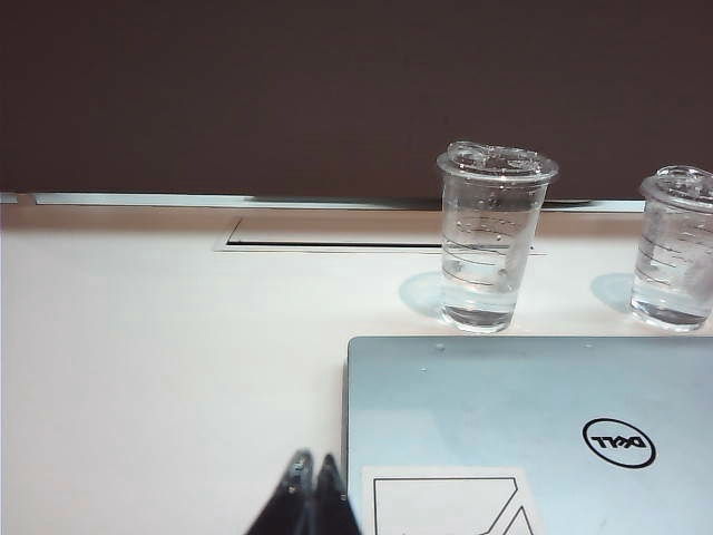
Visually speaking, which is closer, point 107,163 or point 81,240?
point 81,240

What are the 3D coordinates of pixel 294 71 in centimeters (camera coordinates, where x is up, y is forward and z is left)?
(25.1, 64.6, 9.1)

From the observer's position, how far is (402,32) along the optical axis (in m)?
0.625

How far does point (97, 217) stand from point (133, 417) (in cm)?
43.4

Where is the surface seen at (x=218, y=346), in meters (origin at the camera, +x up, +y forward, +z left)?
(-0.065, 0.425, 0.123)

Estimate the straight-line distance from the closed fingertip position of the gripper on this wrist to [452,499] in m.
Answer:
0.202

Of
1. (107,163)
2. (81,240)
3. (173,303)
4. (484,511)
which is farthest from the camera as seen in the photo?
(107,163)

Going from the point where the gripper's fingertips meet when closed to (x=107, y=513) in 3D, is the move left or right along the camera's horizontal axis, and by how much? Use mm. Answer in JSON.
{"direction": "left", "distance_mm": 133}

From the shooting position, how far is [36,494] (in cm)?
28.9

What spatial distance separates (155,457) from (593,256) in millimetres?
514

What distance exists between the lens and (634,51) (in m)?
0.637

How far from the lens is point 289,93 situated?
2.161ft

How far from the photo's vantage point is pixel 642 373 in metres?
0.369

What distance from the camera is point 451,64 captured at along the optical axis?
0.643 metres

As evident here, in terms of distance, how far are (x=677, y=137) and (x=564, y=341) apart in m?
0.459

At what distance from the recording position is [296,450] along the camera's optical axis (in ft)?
1.059

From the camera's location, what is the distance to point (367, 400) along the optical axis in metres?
0.339

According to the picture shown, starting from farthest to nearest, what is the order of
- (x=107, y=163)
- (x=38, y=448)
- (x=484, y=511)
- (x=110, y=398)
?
(x=107, y=163)
(x=110, y=398)
(x=38, y=448)
(x=484, y=511)

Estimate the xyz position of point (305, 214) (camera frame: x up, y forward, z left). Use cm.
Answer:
(7.8, 72.0, 8.6)

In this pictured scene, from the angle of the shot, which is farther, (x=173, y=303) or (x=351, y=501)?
(x=173, y=303)

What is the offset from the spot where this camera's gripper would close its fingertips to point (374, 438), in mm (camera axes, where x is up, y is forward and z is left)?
(-65, 213, -15)

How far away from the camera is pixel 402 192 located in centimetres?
73.0

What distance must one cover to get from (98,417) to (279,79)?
464 mm

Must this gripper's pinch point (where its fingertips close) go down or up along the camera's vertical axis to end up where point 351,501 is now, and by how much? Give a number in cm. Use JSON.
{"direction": "down", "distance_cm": 8.5}

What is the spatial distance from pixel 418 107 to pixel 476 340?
380 mm

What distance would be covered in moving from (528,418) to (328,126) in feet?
1.583
